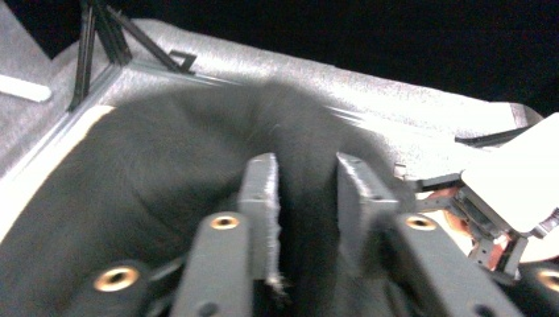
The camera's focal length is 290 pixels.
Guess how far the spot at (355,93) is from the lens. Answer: It's about 135.0 cm away.
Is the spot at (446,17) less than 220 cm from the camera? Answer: yes
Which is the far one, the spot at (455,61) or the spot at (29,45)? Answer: The spot at (29,45) is deeper.
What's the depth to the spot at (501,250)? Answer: It's roughly 25.1 cm from the lens.
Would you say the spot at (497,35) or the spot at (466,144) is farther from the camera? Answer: Probably the spot at (466,144).
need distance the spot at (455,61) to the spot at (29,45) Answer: About 203.0 cm.
